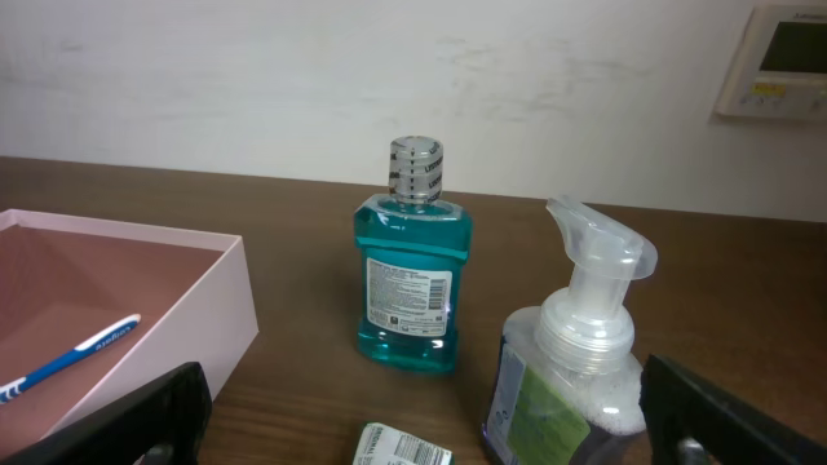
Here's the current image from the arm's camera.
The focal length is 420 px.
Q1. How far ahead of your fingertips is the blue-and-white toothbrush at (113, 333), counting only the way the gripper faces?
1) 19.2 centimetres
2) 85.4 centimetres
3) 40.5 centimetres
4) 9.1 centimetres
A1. 1)

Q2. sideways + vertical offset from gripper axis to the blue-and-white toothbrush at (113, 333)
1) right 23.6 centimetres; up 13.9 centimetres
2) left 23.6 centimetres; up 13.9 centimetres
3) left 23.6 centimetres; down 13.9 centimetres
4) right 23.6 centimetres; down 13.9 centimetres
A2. 3)

